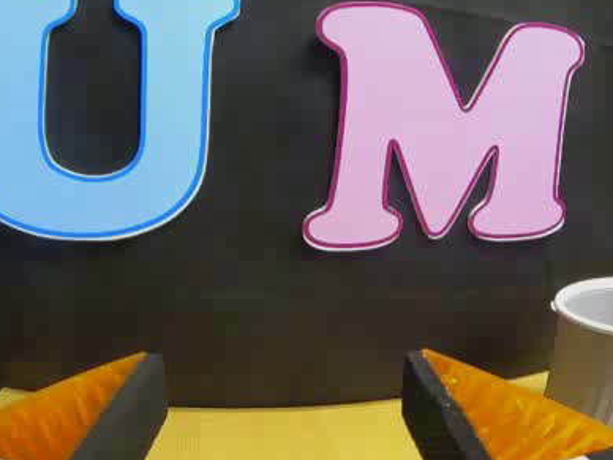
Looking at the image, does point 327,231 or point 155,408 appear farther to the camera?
point 327,231

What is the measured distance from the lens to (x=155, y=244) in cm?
47.7

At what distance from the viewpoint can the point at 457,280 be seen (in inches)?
22.29

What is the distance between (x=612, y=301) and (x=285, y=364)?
391 mm

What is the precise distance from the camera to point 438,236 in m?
0.529

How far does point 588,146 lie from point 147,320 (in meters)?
0.544

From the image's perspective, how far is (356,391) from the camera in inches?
24.61

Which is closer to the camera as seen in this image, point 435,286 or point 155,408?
point 155,408

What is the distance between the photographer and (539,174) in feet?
1.712

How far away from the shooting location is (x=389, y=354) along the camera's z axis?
1.961 feet

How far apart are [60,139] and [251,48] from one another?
199 millimetres

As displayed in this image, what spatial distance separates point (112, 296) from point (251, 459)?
29.3 cm

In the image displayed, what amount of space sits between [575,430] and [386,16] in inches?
16.81

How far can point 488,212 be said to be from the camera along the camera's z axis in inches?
20.82

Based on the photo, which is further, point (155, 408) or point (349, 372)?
point (349, 372)

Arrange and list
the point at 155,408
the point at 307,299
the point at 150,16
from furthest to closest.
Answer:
the point at 307,299, the point at 150,16, the point at 155,408

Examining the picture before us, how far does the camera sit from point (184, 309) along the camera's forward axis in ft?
1.701

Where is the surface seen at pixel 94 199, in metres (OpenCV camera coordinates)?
(-0.195, -0.025, 0.436)

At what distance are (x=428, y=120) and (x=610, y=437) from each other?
424 mm

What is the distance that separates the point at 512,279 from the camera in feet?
1.909

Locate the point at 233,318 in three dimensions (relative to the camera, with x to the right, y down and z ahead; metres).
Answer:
(-0.077, 0.110, 0.535)

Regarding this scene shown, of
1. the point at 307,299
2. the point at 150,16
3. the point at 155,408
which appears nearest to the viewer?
the point at 155,408

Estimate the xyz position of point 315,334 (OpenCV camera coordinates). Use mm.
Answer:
(10, 135, 563)
